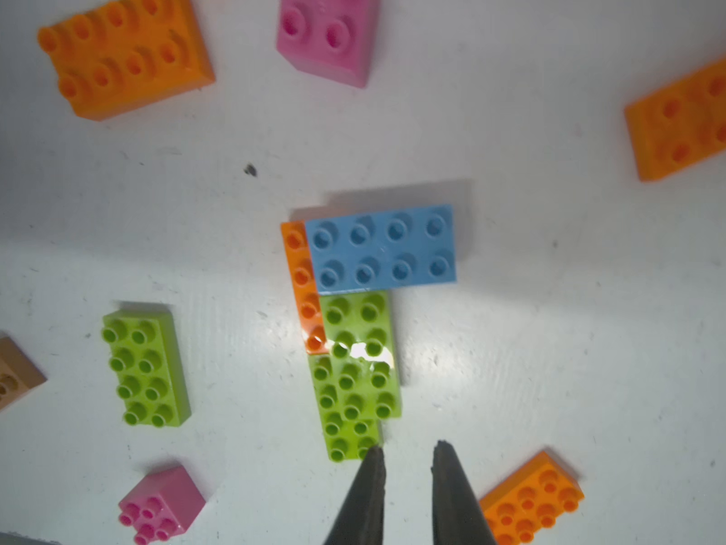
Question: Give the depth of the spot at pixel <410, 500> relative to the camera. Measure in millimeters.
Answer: Around 187 mm

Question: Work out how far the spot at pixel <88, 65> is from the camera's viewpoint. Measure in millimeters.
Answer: Around 135 mm

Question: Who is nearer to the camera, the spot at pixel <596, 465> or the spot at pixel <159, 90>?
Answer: The spot at pixel <159, 90>

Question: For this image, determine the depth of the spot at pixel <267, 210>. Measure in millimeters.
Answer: Around 153 mm

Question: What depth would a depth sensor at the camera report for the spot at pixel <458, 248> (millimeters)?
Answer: Around 148 mm

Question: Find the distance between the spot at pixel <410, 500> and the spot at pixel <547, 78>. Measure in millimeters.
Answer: Around 222 mm

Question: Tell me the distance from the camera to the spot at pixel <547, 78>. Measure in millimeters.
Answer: Around 126 mm

